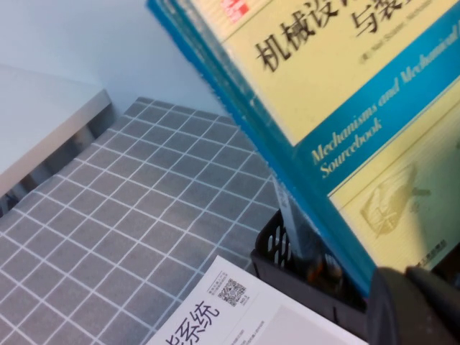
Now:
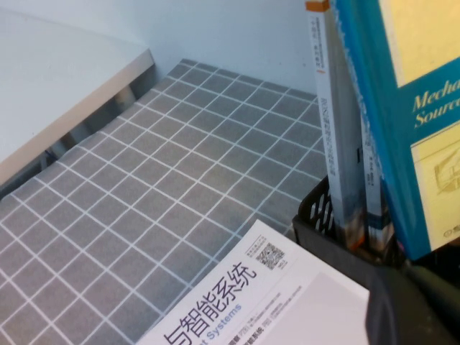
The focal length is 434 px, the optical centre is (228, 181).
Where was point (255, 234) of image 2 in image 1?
[216, 271]
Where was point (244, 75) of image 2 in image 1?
[199, 111]
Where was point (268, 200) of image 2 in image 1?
[229, 233]
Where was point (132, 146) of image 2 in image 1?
[90, 187]
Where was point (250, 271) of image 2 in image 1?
[213, 309]
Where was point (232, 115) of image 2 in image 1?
[190, 150]
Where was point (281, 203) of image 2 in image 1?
[242, 235]
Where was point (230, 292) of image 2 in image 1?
[193, 334]
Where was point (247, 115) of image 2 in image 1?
[204, 150]
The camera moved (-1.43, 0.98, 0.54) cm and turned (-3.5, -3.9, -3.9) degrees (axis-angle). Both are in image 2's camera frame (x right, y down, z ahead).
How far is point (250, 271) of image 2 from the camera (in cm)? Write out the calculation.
In image 1: (213, 309)
Lens distortion: small
Without the rotation = (213, 309) rotated by (3.5, 3.9, 3.9) degrees = (235, 280)
Disparity in x = 235 - 250 = -15 px
Pixels from centre = 235 - 228 = 7 px
Depth = (focal length × move right - pixels from centre × move ahead) / disparity = (434 × (-1.43) - 7 × 0.54) / (-15) = (-620.62 - 3.78) / (-15) = -624.4 / (-15) = 41.6 cm
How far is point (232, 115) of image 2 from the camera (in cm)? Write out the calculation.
In image 1: (190, 150)
Lens distortion: small
Without the rotation = (190, 150) rotated by (3.5, 3.9, 3.9) degrees = (223, 122)
Disparity in x = 223 - 232 = -9 px, too small to triangulate
Estimated depth ≈ 63.5 cm
